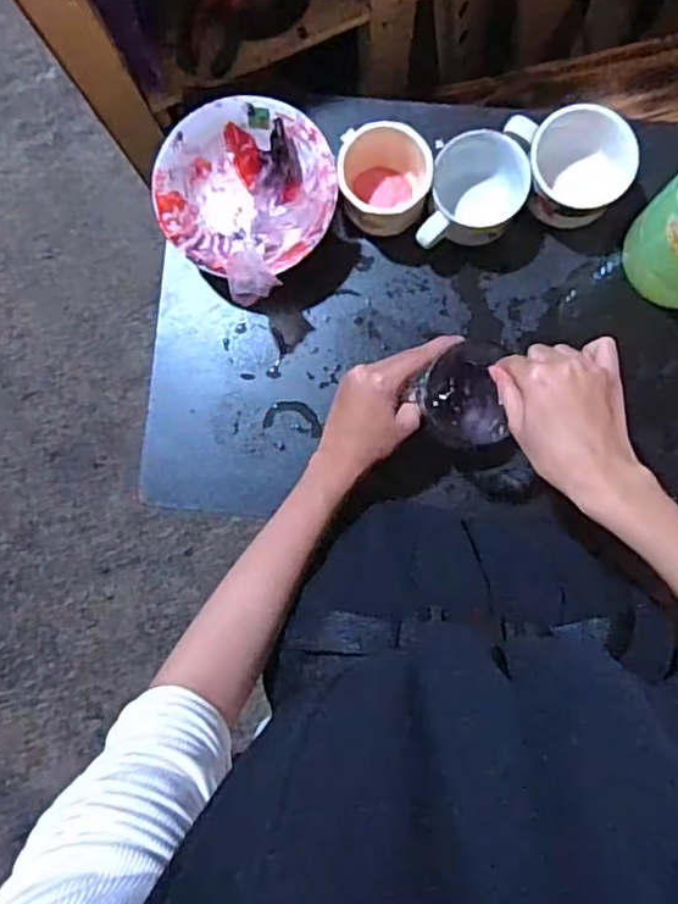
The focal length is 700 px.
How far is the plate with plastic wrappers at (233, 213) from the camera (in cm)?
61.0
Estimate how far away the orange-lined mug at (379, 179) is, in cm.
60.4
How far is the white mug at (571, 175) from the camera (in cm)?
60.1
